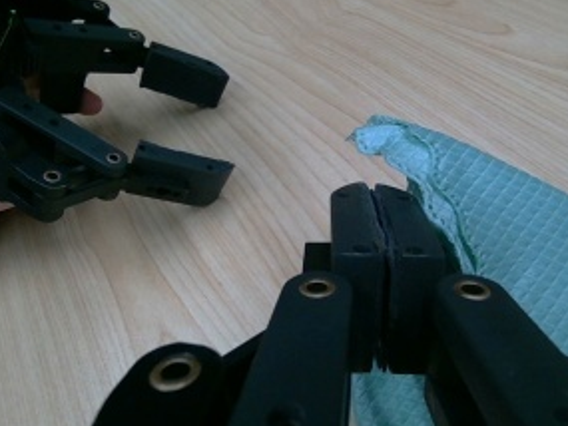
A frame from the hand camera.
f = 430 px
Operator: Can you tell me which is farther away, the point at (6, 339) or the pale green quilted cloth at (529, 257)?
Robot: Probably the point at (6, 339).
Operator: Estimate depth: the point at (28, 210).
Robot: About 15.7 centimeters from the camera.
